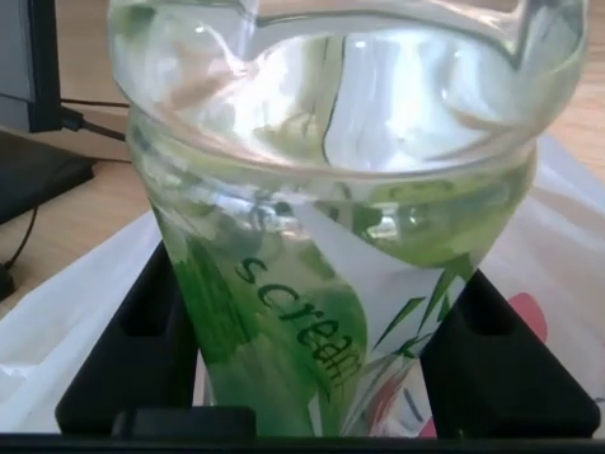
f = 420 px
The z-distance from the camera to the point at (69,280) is 235 mm.
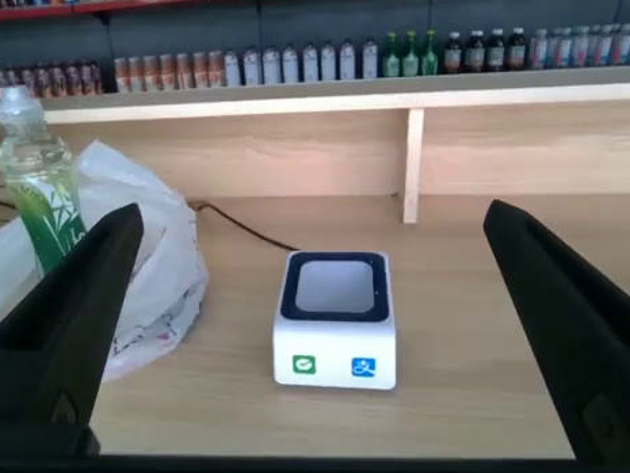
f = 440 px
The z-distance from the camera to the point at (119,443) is 301 mm.
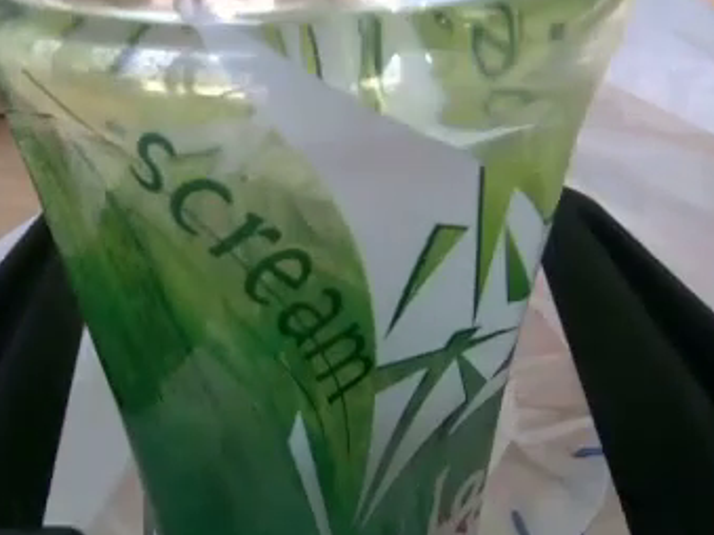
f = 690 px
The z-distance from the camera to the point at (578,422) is 181 mm.
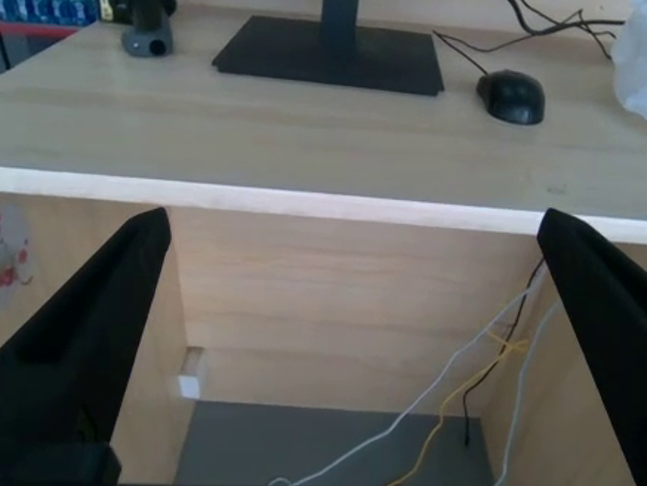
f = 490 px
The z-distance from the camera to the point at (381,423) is 1249 mm.
